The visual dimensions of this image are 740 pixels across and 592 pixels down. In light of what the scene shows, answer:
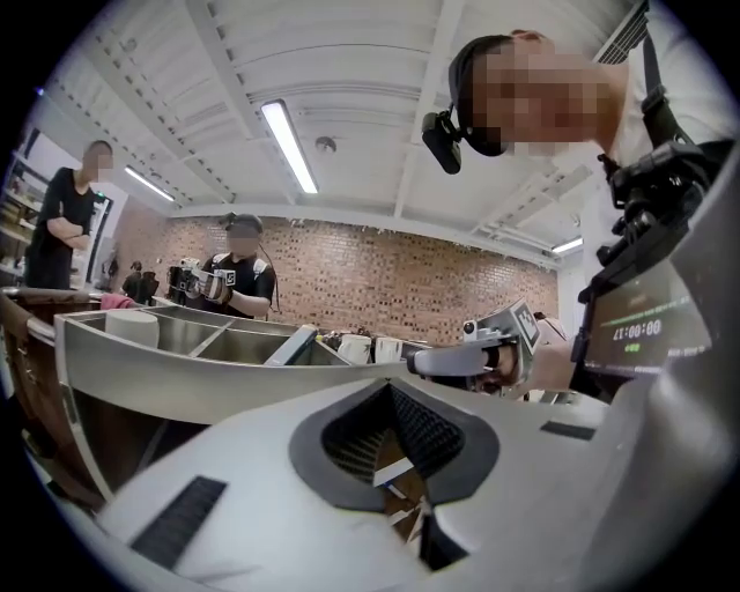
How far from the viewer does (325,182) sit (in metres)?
2.245

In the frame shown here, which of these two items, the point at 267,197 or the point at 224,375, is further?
the point at 267,197

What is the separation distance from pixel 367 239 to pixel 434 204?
1.151m

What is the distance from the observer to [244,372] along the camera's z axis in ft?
0.504

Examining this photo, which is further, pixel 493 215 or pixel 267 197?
pixel 267 197

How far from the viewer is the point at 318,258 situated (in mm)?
2536

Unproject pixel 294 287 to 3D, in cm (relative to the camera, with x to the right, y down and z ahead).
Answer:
(-125.3, -5.0, 244.2)

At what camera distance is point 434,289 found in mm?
2550

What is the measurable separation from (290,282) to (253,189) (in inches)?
75.64

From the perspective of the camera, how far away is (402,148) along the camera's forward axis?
1.574 m

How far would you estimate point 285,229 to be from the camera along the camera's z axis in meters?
2.579

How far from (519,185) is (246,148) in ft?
11.605

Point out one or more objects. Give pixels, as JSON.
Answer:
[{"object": "shelf", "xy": [17, 199]}]

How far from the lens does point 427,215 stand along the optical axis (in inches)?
106.91

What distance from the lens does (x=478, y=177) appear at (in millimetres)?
1731

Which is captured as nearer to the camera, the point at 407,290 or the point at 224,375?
the point at 224,375

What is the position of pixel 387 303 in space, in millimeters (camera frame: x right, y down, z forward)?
(129, 183, 2480)

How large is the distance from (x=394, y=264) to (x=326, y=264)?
3.335 feet
